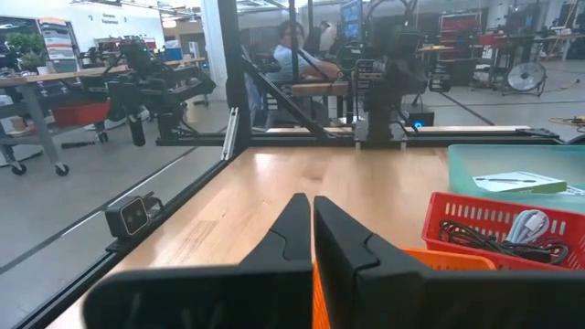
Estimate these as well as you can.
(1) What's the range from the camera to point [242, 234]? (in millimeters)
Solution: I'd say 424 millimeters.
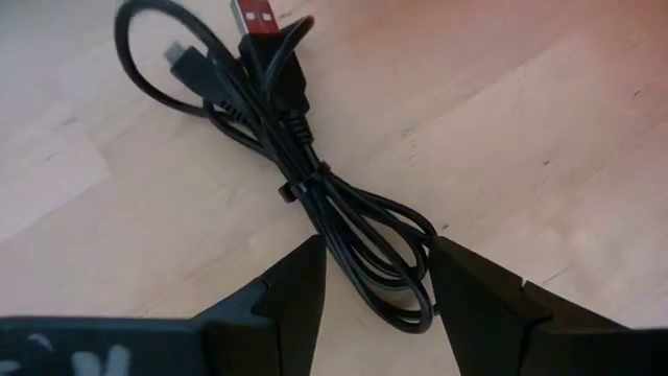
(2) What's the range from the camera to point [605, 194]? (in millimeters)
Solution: I'd say 140 millimeters.
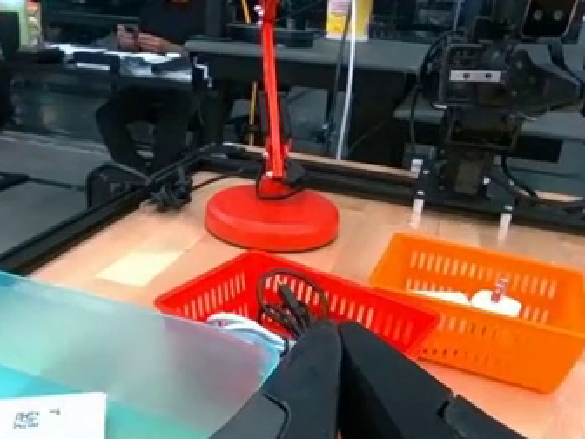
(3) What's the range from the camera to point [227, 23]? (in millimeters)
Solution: I'd say 1151 millimeters.
